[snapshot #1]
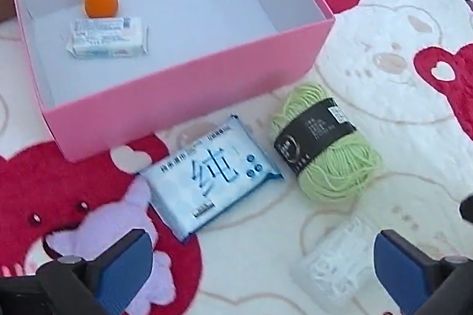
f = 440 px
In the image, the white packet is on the left.
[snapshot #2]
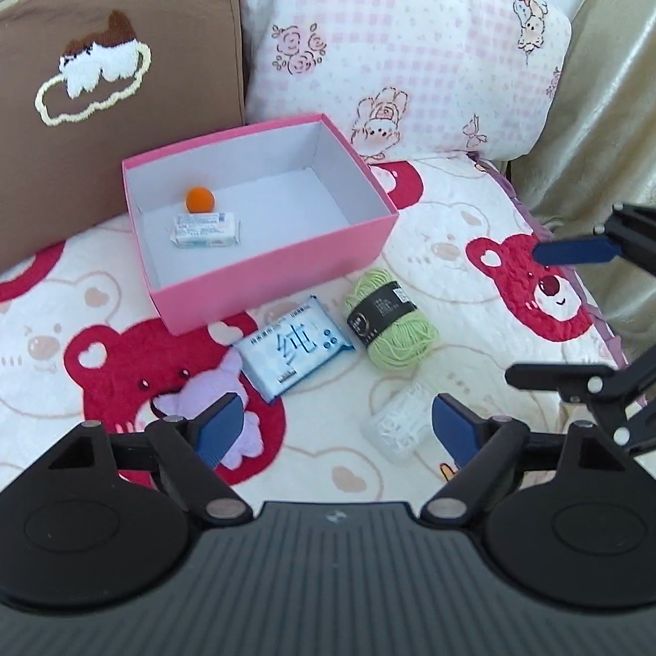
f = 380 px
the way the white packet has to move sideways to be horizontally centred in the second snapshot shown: right.
